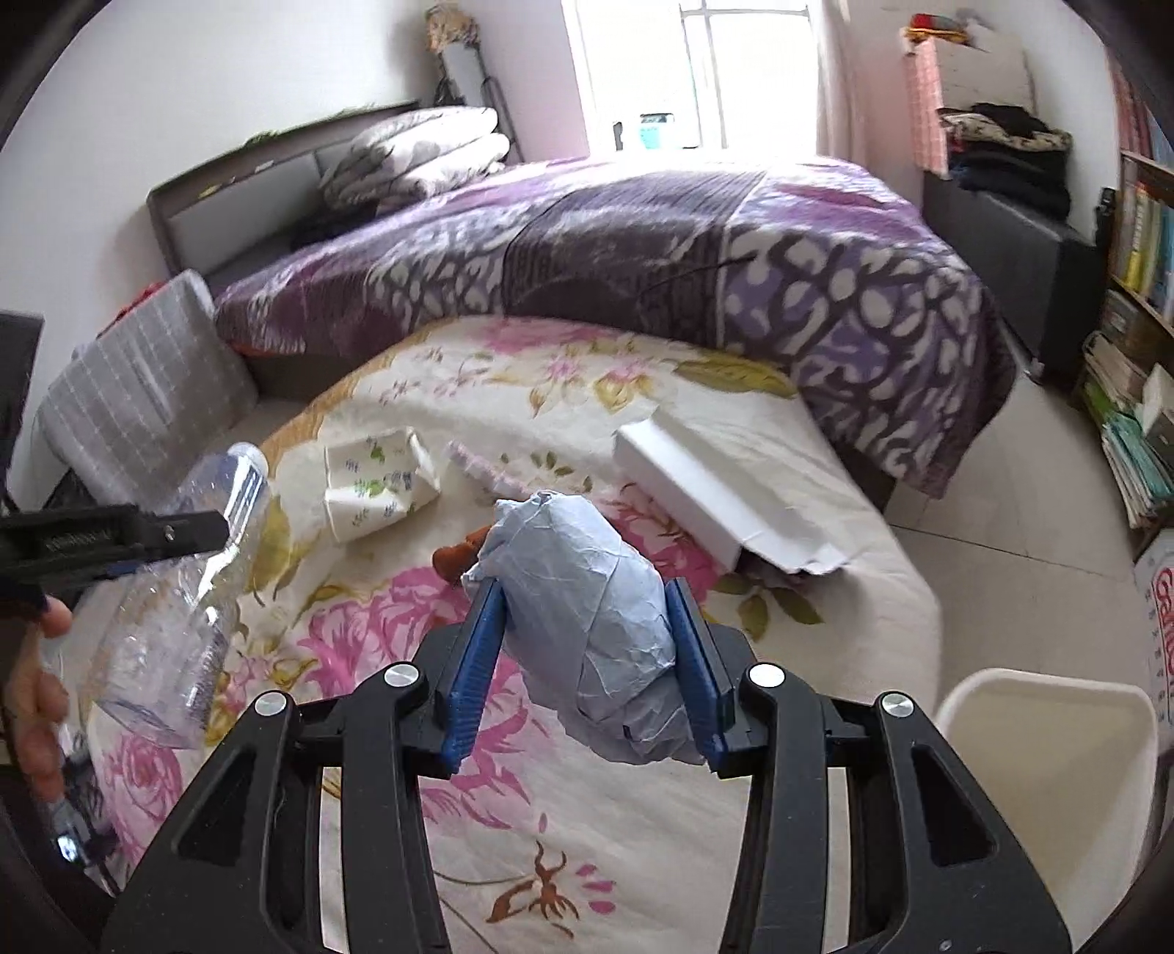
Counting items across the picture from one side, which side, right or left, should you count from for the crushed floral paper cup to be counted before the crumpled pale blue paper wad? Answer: Left.
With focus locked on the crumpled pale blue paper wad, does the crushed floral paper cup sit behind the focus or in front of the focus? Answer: Behind the focus.
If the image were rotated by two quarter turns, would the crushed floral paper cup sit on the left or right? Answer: Right.
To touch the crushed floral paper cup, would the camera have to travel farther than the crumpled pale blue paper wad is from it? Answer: Yes.
